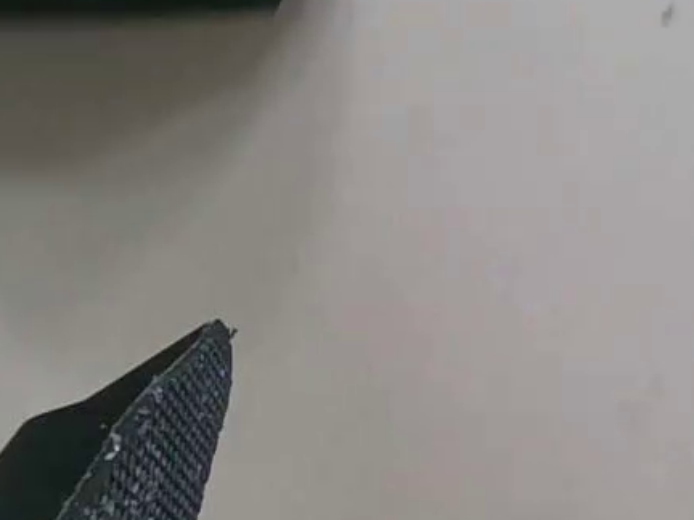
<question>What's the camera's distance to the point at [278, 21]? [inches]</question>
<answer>16.3 in</answer>
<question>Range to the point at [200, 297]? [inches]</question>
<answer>18.7 in</answer>
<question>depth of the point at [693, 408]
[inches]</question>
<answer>18.3 in</answer>
